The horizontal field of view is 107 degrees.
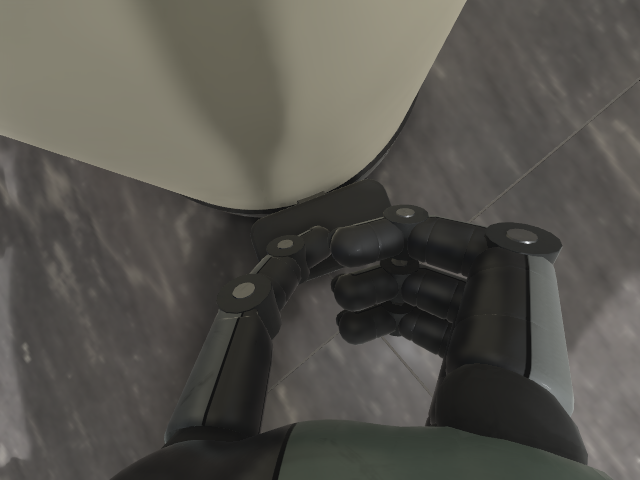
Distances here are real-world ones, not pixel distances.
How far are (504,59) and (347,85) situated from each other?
0.216 meters

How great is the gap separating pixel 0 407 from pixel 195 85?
1.190 ft

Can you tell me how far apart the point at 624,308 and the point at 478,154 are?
160 millimetres

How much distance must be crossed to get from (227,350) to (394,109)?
0.379ft

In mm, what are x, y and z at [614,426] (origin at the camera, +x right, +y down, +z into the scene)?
(223, 141, 180)

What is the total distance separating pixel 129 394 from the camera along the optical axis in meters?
0.207

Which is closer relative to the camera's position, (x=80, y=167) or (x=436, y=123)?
(x=436, y=123)

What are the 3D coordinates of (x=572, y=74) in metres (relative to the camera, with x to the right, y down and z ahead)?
(0.199, -0.130, 0.187)

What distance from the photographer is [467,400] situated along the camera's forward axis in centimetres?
3.7

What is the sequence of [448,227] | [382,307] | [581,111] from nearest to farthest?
1. [448,227]
2. [382,307]
3. [581,111]

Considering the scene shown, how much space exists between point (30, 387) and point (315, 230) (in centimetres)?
30.4

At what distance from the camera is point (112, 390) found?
0.682 feet

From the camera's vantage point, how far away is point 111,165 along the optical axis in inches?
3.20

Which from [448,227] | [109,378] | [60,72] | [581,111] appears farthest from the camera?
[109,378]

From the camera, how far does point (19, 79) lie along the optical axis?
0.124 ft

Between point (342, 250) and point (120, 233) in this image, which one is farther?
point (120, 233)

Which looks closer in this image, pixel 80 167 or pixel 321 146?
pixel 321 146

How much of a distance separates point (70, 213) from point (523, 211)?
38.6cm

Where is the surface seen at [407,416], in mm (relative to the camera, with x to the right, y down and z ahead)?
(70, 141, 190)

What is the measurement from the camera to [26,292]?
0.708 feet

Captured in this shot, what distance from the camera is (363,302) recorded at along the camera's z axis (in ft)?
0.307

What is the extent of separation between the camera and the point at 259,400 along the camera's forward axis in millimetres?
65

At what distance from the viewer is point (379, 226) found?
84 millimetres
